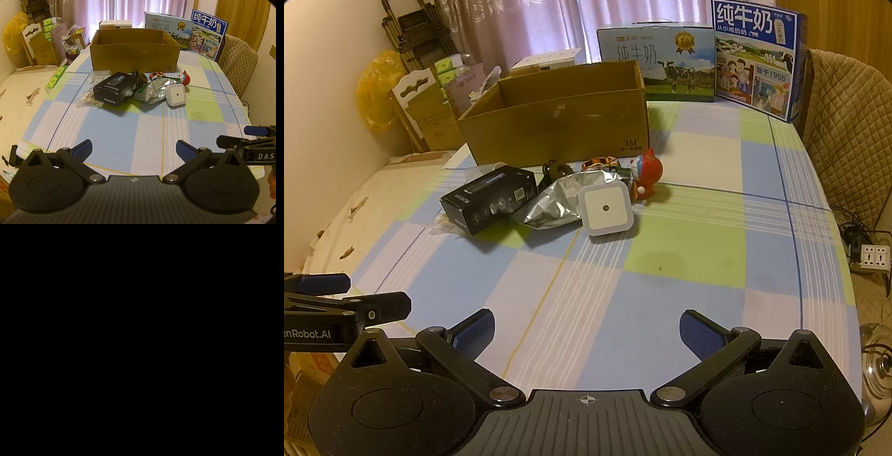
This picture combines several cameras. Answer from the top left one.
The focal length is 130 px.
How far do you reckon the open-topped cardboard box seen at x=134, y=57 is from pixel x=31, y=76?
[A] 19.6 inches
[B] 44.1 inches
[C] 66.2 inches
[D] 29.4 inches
B
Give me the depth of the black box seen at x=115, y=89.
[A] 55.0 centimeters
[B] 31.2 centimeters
B
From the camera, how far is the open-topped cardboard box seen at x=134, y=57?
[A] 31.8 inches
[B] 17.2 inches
B
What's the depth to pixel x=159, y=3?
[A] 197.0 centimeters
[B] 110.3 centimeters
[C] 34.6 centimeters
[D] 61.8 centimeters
B
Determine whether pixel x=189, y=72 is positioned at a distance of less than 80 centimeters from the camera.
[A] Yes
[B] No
A
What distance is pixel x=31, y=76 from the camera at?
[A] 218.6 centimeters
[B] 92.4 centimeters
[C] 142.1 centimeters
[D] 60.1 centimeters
B
